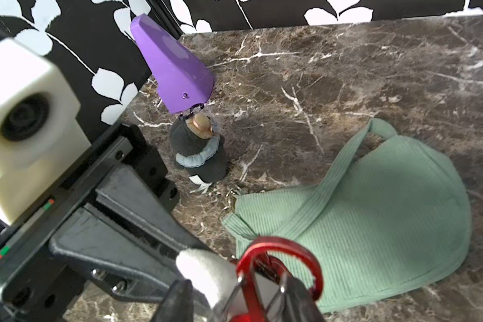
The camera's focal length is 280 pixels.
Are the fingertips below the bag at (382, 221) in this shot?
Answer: yes
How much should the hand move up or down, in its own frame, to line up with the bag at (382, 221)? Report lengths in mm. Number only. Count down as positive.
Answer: 127
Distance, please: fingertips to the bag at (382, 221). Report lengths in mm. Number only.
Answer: 260
